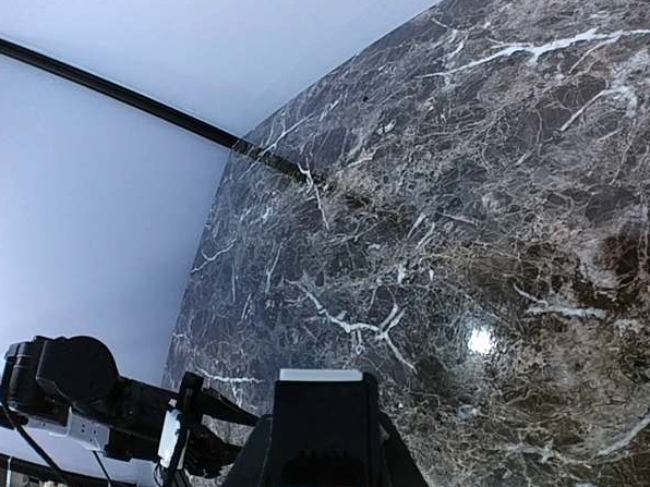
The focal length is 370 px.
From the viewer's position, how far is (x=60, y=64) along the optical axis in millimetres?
724

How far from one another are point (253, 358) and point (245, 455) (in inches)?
15.53

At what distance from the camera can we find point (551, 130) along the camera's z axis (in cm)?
20.8

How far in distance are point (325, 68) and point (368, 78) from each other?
0.189m

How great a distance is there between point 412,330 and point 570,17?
27.1cm

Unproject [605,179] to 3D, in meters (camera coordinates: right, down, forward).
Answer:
(0.158, -0.036, 0.168)

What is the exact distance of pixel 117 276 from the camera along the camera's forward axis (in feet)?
2.689

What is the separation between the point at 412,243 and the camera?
288 mm

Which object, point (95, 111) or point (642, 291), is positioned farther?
point (95, 111)

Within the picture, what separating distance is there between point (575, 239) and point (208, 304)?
24.28 inches

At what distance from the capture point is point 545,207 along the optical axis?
0.199 metres

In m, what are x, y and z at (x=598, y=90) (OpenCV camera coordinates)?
(0.175, -0.097, 0.181)

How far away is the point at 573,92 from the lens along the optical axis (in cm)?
19.8

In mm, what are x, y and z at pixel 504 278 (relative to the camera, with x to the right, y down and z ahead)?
(110, 21, 210)

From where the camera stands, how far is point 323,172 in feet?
1.490

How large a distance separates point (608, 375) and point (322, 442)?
0.156 meters

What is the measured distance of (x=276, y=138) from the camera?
657mm

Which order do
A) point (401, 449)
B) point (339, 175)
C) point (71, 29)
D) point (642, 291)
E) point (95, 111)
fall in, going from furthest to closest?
point (95, 111)
point (71, 29)
point (339, 175)
point (642, 291)
point (401, 449)

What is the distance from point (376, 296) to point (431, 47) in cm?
26.6

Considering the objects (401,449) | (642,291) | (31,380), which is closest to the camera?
(401,449)

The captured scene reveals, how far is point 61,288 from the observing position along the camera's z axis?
2.441ft

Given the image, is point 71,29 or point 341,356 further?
point 71,29

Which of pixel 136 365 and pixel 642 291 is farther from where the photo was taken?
pixel 136 365
